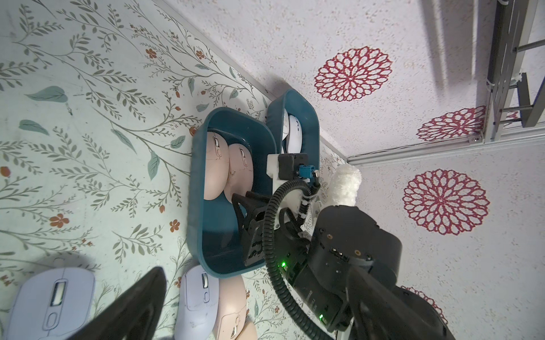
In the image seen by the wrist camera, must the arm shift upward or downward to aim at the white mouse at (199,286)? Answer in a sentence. In the wrist camera image, pointing straight at the white mouse at (199,286) requires the gripper to move down.
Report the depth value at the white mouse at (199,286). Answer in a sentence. The white mouse at (199,286) appears at a camera distance of 28.1 centimetres.
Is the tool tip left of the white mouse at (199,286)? Nope.
